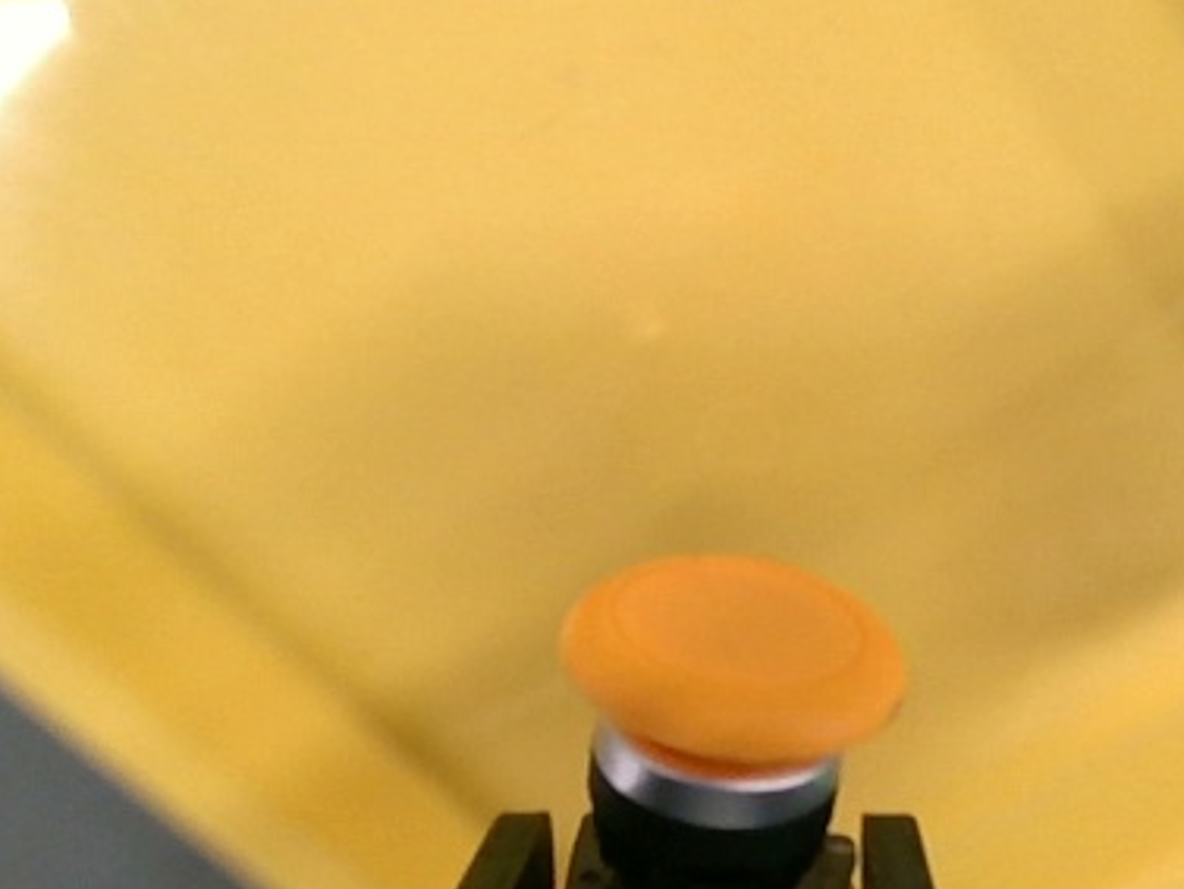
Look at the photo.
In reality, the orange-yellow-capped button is 3.8 centimeters wide.
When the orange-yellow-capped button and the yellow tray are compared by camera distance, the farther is the yellow tray.
